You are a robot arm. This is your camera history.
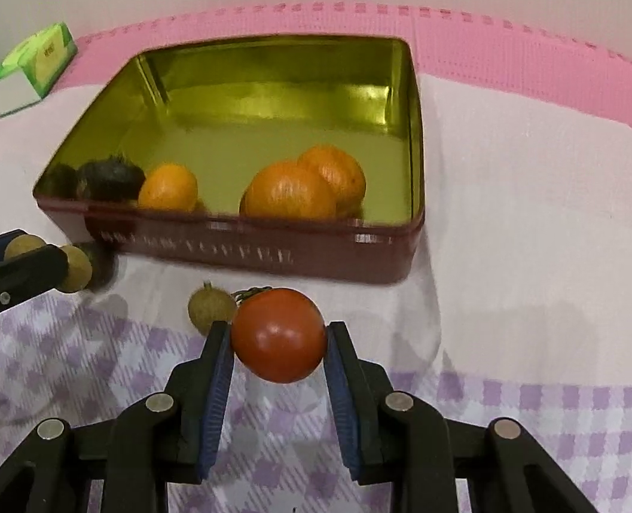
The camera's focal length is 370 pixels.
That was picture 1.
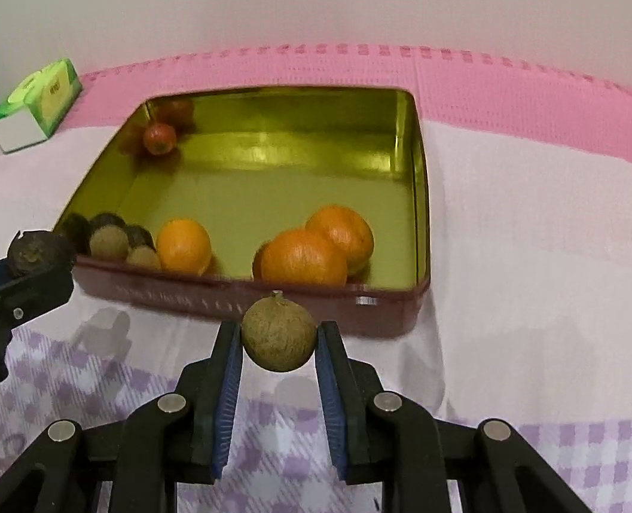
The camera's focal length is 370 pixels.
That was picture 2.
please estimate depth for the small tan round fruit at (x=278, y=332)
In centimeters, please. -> 11
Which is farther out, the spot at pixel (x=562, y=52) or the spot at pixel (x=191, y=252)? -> spot at pixel (x=562, y=52)
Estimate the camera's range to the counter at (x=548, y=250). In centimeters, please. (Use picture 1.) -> 19
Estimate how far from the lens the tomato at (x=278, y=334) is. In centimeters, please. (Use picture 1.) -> 11
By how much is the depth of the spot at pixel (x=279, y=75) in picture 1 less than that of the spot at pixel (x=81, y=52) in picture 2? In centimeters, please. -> 15
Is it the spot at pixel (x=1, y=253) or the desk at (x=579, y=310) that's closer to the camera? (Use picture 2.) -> desk at (x=579, y=310)
